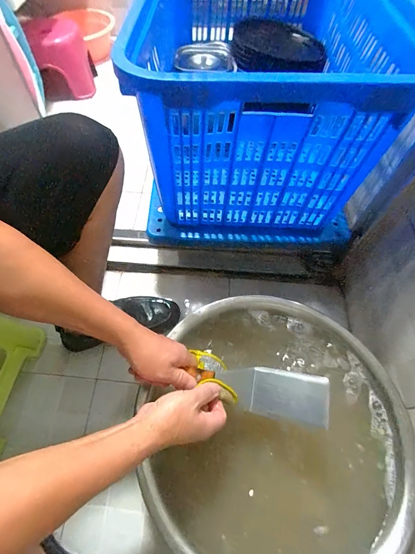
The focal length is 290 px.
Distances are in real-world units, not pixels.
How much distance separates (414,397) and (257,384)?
10.57 inches

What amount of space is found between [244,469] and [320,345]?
0.26 metres

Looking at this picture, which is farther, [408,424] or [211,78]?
[408,424]

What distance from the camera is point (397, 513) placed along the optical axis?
19.52 inches

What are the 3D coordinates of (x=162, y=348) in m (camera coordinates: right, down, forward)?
(-0.069, 0.104, 0.438)

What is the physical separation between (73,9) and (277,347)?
1.85 meters

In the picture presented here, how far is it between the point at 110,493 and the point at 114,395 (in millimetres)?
179

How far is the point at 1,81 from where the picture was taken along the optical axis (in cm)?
39.6

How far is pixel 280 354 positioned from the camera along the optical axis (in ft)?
1.98

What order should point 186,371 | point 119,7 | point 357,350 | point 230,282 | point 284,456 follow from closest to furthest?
point 186,371
point 284,456
point 357,350
point 230,282
point 119,7

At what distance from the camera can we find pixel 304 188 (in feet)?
1.86

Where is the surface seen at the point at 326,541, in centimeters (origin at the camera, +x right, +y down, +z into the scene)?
(17.3, 39.3, 47.8)

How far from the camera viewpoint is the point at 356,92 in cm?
37.8

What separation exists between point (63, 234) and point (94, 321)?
146 millimetres

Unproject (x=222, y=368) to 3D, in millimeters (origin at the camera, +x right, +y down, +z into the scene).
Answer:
(21, 153, 511)

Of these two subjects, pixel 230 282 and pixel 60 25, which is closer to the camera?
pixel 230 282

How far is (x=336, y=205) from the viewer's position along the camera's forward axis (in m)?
0.61

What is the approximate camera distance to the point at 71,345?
0.69 meters

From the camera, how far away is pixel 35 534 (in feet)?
0.88

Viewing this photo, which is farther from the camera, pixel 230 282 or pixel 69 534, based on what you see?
pixel 230 282

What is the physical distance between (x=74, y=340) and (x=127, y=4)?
1638mm

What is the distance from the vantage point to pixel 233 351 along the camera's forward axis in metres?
0.60

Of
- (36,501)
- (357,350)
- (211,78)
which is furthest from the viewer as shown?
(357,350)
